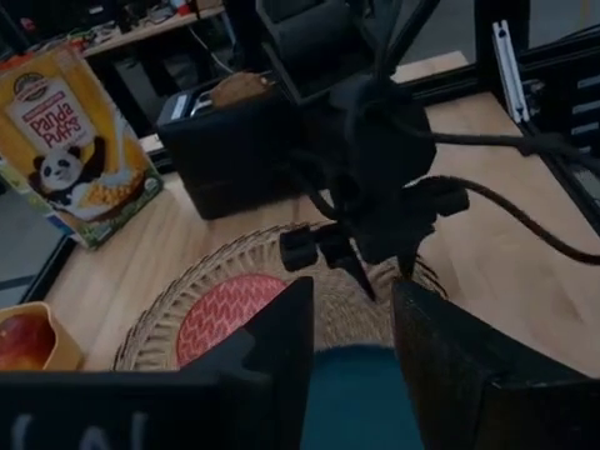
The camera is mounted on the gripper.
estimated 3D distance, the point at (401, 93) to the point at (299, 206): 0.339 m
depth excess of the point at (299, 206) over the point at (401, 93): 0.327 m
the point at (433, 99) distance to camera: 0.674 m
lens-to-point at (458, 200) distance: 0.358 m
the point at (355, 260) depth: 0.378 m
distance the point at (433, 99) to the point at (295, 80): 0.438 m
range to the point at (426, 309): 0.082 m
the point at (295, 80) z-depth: 0.315 m
